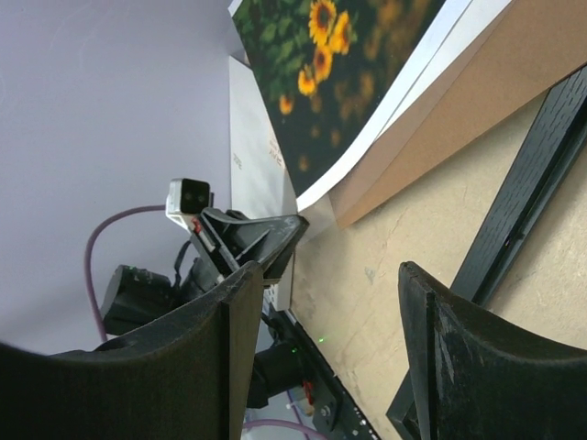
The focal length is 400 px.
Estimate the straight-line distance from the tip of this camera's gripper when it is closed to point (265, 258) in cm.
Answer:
25.5

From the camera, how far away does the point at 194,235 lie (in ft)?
1.431

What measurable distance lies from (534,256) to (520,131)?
2.94 inches

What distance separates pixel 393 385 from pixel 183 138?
47.4 centimetres

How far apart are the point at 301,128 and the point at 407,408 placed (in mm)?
280

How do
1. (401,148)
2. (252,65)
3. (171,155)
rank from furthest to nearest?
(171,155)
(252,65)
(401,148)

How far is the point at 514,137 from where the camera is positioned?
0.224 meters

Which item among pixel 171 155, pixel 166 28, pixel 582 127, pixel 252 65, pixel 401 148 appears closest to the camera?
pixel 582 127

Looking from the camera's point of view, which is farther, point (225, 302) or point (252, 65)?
point (252, 65)

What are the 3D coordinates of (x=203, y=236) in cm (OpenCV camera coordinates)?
(-9.5, 1.8, 43.5)

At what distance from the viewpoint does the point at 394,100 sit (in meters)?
0.277

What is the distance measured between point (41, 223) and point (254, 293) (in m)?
0.598

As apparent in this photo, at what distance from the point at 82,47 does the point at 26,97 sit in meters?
0.093

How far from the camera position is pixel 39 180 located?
0.584 metres

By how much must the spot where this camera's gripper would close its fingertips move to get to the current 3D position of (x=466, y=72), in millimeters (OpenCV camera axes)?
(83, -101, 67)

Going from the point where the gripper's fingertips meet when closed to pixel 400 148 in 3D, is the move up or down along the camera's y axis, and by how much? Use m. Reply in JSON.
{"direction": "up", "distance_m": 0.069}

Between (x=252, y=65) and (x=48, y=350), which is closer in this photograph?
(x=252, y=65)

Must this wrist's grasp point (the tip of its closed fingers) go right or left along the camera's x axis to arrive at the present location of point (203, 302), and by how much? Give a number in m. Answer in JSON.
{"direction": "left", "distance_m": 0.037}

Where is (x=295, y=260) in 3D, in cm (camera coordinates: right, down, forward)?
(0.4, 5.5, 54.3)

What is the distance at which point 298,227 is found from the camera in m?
0.390

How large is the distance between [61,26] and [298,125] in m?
0.327

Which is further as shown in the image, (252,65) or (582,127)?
(252,65)

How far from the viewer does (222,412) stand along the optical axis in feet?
0.313

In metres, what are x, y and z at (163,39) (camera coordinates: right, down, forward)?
(-0.174, -0.244, 0.560)

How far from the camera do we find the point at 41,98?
0.537m

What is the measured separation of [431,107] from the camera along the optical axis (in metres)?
0.245

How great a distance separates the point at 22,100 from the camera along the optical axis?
0.529 metres
